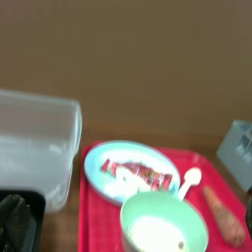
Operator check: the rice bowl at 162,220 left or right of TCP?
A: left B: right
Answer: B
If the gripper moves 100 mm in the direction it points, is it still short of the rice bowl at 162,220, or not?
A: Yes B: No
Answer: A
